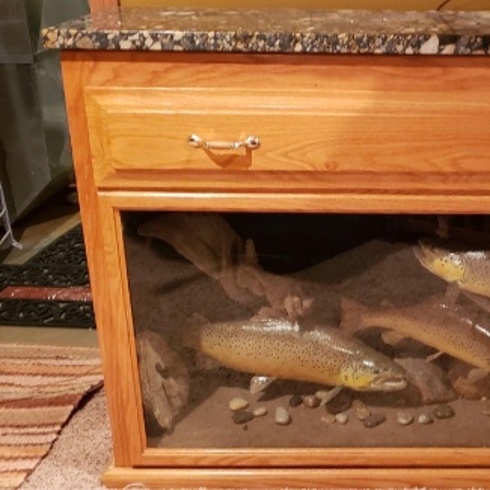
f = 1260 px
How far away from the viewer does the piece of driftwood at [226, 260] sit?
2.1 m
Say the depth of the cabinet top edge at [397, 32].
1.9 m
